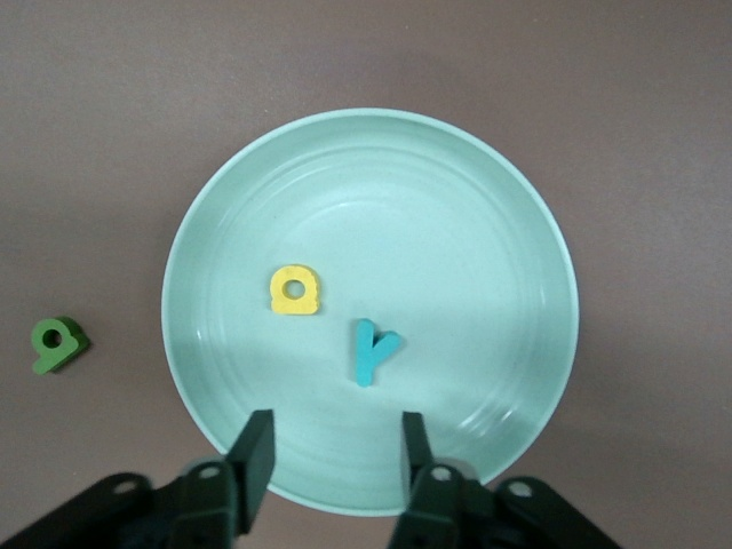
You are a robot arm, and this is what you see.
### Could you work out the full three-part move from my fingertips to the green plate near <480, 219>? Roughly is fine.
Right 7 centimetres, up 8 centimetres, forward 6 centimetres.

